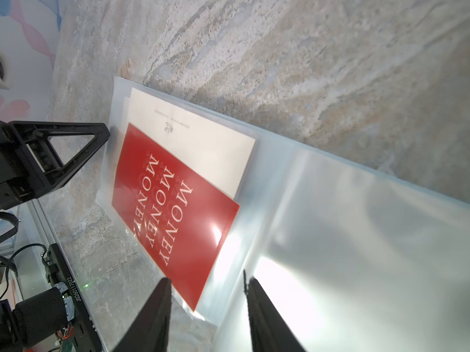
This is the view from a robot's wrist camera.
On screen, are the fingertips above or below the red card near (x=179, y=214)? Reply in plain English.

The fingertips appear below the red card near (x=179, y=214) in the shot.

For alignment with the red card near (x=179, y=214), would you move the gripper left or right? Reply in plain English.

With respect to the fingers, the red card near (x=179, y=214) is located on the left.

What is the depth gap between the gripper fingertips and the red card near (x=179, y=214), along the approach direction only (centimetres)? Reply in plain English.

The axial distance from the jaws to the red card near (x=179, y=214) is 6.5 centimetres.

